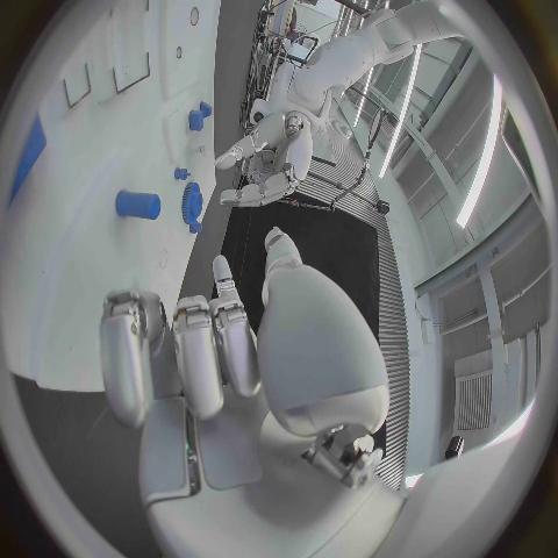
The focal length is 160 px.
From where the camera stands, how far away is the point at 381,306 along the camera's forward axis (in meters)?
1.293

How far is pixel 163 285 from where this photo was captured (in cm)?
20.1

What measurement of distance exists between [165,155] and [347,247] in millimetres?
1345

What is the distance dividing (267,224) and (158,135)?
3.244ft

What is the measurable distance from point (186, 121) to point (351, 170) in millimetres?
2420

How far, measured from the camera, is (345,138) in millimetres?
2191

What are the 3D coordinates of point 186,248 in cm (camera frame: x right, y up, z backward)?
(-17.1, 4.8, -27.8)

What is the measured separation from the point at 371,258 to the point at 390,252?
0.497 m

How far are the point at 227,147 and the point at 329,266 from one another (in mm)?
965

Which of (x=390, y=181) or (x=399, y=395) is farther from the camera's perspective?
(x=390, y=181)

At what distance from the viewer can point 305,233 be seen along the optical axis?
1.157m

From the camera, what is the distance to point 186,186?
22.1 centimetres

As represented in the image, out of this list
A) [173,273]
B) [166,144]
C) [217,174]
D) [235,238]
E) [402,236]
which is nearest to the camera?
[166,144]

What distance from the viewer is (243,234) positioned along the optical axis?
3.364 ft

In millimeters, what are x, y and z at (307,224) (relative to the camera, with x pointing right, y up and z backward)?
(262, 338, -1181)

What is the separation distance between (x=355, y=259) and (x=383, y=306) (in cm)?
49.6

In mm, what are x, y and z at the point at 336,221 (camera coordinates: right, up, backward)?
(548, 404, -1276)

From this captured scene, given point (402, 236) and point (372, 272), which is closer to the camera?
point (372, 272)

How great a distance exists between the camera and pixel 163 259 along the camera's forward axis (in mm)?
193

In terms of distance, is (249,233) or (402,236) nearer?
(249,233)

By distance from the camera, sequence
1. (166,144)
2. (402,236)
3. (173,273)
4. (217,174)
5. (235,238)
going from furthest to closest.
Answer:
(402,236) > (235,238) > (217,174) > (173,273) > (166,144)

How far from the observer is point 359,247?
130.0 cm

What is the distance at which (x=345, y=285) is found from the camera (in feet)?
3.773
